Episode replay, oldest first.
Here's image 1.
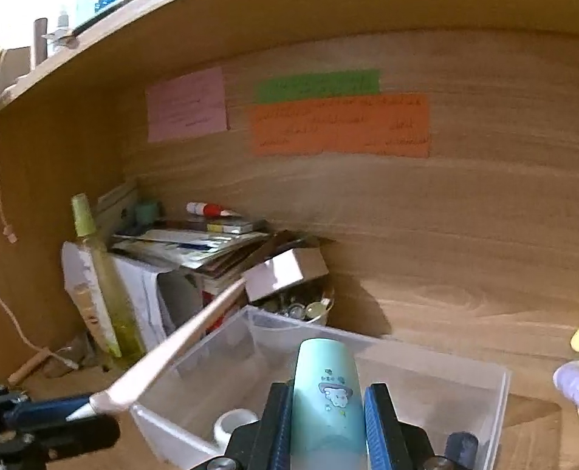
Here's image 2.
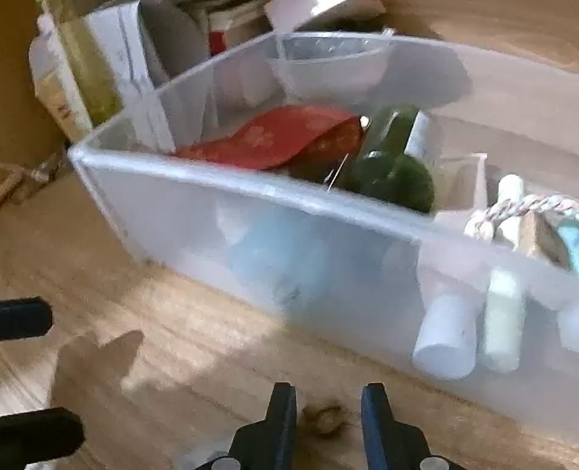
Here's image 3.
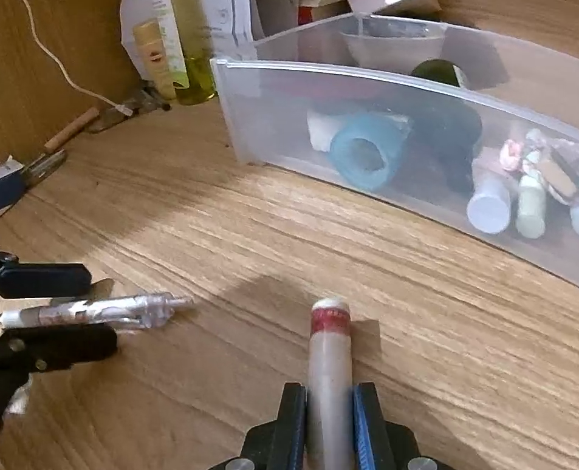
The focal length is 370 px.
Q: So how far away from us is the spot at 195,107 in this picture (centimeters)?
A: Close to 37.4 centimetres.
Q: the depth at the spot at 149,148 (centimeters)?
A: Roughly 31.8 centimetres from the viewpoint.
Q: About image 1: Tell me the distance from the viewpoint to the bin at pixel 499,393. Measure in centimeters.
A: Close to 22.9 centimetres.
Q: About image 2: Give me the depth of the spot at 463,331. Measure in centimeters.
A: Looks like 8.8 centimetres.
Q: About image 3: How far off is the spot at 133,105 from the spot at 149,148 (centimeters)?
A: My estimate is 14.5 centimetres.
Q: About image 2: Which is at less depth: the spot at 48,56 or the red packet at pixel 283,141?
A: The nearer one is the red packet at pixel 283,141.
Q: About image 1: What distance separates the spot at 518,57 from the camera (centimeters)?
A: It's roughly 27.5 centimetres from the lens.
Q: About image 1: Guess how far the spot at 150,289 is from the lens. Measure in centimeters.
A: That's 36.4 centimetres.
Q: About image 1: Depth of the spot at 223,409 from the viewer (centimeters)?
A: Approximately 33.4 centimetres.
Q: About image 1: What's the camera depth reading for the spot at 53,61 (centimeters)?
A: Somewhere near 28.7 centimetres.
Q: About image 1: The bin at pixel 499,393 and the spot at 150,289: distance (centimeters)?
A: They're about 33.4 centimetres apart.
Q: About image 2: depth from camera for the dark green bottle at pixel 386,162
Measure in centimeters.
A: About 15.2 centimetres.
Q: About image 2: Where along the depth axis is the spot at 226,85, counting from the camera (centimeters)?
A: Roughly 21.4 centimetres.
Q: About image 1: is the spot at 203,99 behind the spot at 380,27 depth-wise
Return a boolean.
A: True
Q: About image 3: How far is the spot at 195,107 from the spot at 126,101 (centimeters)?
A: That's roughly 15.9 centimetres.
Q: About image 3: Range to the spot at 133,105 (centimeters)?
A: Somewhere near 41.7 centimetres.
